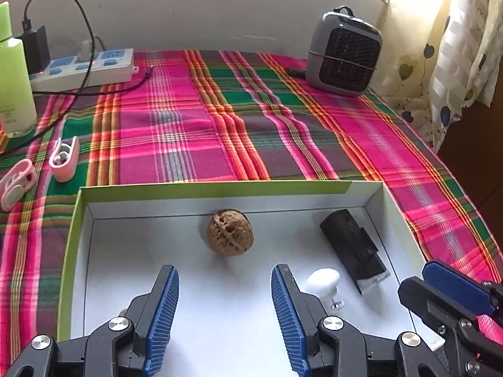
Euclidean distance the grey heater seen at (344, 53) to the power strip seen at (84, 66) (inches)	14.8
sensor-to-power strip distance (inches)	11.8
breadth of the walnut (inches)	1.2
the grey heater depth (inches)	13.0
